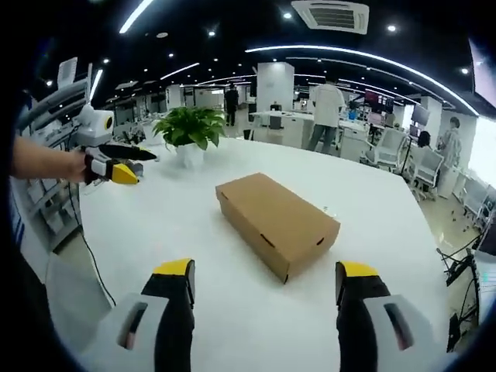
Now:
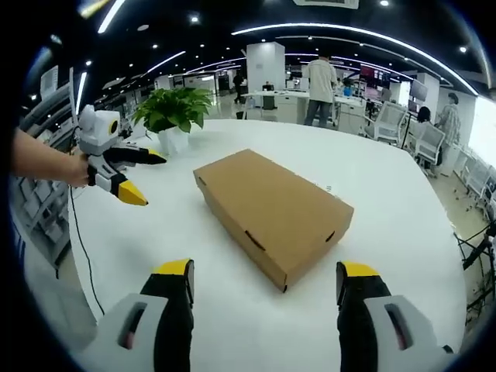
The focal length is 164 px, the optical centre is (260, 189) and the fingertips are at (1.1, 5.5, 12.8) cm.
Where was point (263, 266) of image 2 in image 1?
[269, 262]
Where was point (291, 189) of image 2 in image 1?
[294, 206]
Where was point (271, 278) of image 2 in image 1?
[275, 272]
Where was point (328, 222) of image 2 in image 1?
[319, 230]
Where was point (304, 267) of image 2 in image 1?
[303, 265]
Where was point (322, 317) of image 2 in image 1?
[318, 311]
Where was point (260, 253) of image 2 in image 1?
[269, 250]
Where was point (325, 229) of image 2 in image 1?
[317, 235]
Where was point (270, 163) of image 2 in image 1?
[278, 186]
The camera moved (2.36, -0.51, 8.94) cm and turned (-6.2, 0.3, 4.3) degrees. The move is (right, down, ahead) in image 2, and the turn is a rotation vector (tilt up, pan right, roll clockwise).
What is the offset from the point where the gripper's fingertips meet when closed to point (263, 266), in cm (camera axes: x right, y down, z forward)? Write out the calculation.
In image 1: (269, 262)
Lens distortion: small
With the camera's turn undone = (269, 262) rotated by (6.2, -0.3, -4.3) degrees = (272, 241)
Disparity in y = 241 - 266 = -25 px
Pixels from centre = 241 - 189 = 52 px
Depth = (focal length * move down - pixels from centre * move ahead) / disparity = (164 * (-0.51) - 52 * 8.94) / (-25) = (-83.64 - 464.88) / (-25) = -548.52 / (-25) = 21.9 cm
Right of the camera ~ 0.5 cm
Down from the camera ~ 11.1 cm
Offset = (right, down, depth) - fingertips = (0.5, 11.1, 21.9) - (1.1, 5.5, 12.8) = (-0.6, 5.6, 9.1) cm
Between the fingers? no
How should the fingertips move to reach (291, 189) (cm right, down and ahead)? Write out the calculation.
In image 1: (294, 206)
Lens distortion: small
With the camera's turn undone = (294, 206) rotated by (6.2, -0.3, -4.3) degrees = (293, 186)
Disparity in y = 186 - 189 = -3 px, too small to triangulate
Depth ~ 27.2 cm
Right of the camera = (x - centre x) * depth / focal length = (291 - 260) * 27.2 / 164 = 5.1 cm
Down from the camera = (y - centre y) * depth / focal length = (189 - 189) * 27.2 / 164 = 0.0 cm
Offset = (right, down, depth) - fingertips = (5.1, 0.0, 27.2) - (1.1, 5.5, 12.8) = (4.0, -5.5, 14.4) cm
Between the fingers? no
